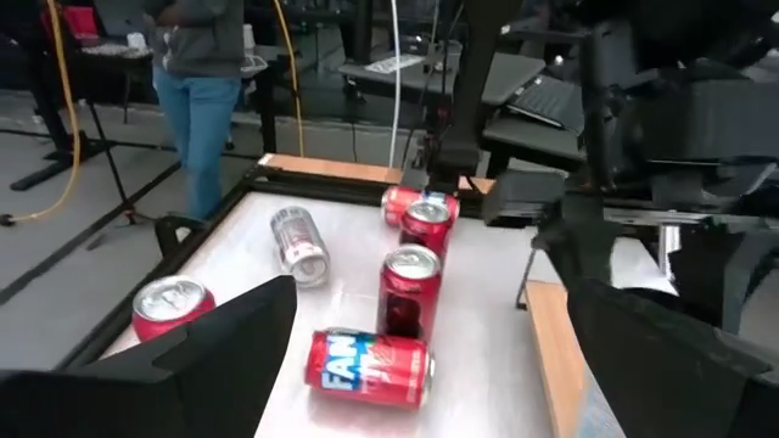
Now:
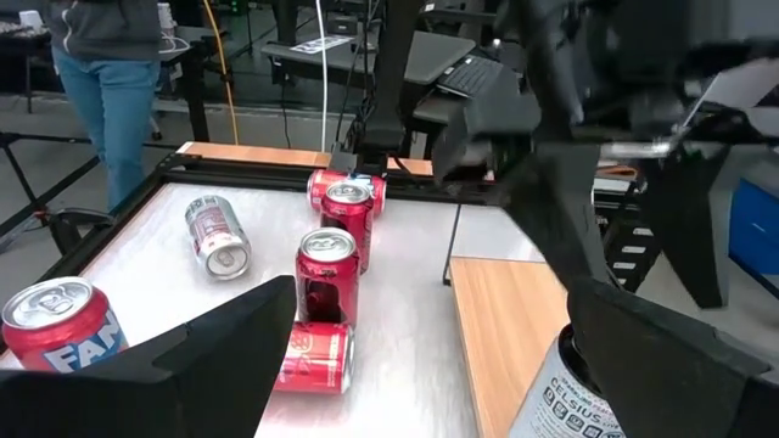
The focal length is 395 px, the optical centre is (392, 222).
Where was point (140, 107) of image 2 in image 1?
[222, 120]
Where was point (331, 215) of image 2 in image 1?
[412, 233]
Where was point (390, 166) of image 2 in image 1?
[462, 185]
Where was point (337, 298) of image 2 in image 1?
[418, 315]
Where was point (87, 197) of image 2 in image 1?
[167, 200]
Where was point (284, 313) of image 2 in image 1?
on the gripper
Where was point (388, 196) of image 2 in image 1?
[461, 215]
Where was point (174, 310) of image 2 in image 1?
hidden
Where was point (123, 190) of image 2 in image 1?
[202, 196]
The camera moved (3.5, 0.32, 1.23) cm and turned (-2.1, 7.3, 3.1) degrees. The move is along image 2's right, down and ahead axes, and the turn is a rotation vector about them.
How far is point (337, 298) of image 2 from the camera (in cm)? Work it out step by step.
Same point in image 1: (418, 315)
Lens distortion: small
Corrected for the turn = (418, 315) rotated by (2.1, -7.3, -3.1) degrees = (372, 300)
Parallax in x = 372 - 337 = 35 px
Pixels from centre = 372 - 392 = -20 px
Depth = (focal length * move right - pixels from centre * move ahead) / parallax = (395 * 3.5 - (-20) * 1.23) / 35 = (1382.5 - (-24.6)) / 35 = 1407.1 / 35 = 40.2 cm
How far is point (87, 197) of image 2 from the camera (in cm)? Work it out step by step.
Same point in image 1: (167, 200)
Lens distortion: small
Corrected for the turn = (167, 200) rotated by (2.1, -7.3, -3.1) degrees = (93, 198)
Parallax in x = 93 - 87 = 6 px, too small to triangulate
Estimated depth ≈ 200.1 cm
